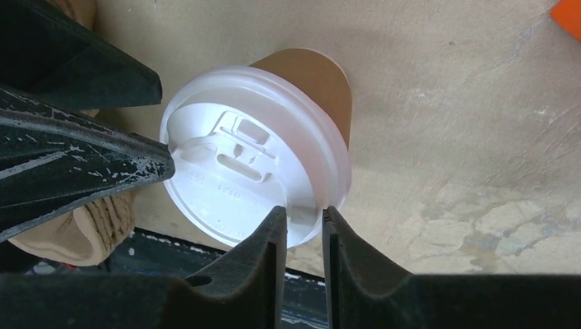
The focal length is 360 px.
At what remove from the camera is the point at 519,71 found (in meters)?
0.194

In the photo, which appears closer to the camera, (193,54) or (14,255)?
(193,54)

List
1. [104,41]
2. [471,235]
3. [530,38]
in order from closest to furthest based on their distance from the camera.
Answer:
[104,41]
[530,38]
[471,235]

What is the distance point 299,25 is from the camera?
0.709 feet

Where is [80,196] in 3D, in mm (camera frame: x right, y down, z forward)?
(-74, 12, 128)

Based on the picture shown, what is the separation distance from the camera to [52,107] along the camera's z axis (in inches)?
4.29

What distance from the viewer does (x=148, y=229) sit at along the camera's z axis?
0.368 m

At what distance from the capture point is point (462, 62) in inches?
7.88

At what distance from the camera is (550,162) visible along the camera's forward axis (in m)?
0.215

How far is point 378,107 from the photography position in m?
0.229

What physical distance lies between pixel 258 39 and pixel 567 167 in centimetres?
21.0

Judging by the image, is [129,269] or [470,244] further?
[129,269]

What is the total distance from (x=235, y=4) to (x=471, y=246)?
0.240m

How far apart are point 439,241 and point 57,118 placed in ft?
0.850

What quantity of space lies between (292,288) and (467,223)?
178mm

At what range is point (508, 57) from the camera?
192 mm

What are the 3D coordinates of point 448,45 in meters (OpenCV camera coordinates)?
(0.089, -0.067, 0.198)

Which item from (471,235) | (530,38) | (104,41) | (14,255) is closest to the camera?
(104,41)

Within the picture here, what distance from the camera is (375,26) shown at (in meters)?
0.204

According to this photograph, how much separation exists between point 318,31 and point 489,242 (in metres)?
0.197

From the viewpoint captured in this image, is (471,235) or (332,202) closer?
(332,202)

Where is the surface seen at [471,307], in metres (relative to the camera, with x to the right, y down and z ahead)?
(0.016, 0.013, 0.031)

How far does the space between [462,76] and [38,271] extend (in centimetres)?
46.8
